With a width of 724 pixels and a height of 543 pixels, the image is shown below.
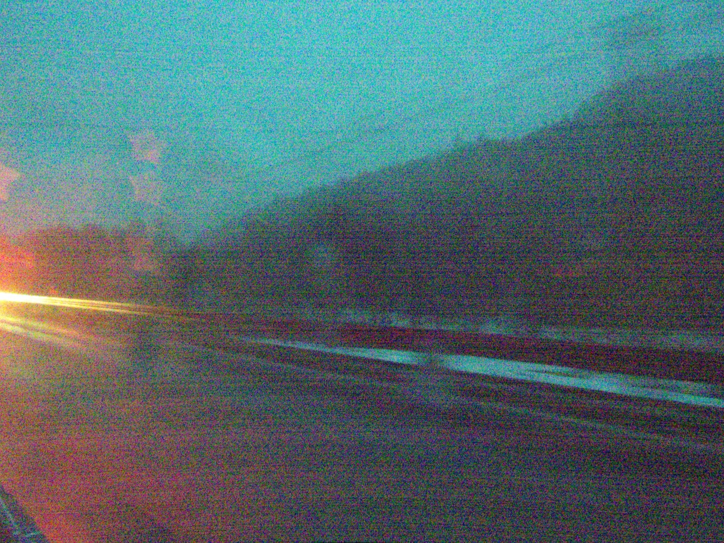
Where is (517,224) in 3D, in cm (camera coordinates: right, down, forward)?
(2360, -696, 6874)

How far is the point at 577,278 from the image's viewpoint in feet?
184

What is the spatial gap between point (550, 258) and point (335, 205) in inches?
1413

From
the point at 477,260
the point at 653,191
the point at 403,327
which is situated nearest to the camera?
the point at 403,327

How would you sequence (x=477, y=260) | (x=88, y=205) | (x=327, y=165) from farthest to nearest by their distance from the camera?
(x=477, y=260)
(x=88, y=205)
(x=327, y=165)

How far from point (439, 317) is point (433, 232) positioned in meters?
14.1

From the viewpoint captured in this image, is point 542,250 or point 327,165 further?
point 542,250

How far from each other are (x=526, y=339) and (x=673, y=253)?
76.2 metres

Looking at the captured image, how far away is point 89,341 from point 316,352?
1287 inches

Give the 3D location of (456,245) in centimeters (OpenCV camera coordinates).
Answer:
(1585, -434, 7615)

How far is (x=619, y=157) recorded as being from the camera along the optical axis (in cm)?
956

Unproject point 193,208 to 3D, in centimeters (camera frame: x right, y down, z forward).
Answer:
(-120, -44, 320)

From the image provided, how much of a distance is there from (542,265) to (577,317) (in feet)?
34.3

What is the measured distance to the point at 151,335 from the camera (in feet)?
37.2

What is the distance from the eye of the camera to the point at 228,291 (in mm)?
73441

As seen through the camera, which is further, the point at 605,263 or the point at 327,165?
the point at 605,263

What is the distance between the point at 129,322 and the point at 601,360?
265 ft

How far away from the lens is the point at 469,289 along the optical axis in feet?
233

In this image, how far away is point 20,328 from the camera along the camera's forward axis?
43.8 feet

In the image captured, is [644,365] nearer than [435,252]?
Yes

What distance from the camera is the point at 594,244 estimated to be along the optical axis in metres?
55.9

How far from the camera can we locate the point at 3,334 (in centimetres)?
1209

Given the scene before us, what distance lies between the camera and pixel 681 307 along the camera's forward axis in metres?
64.2
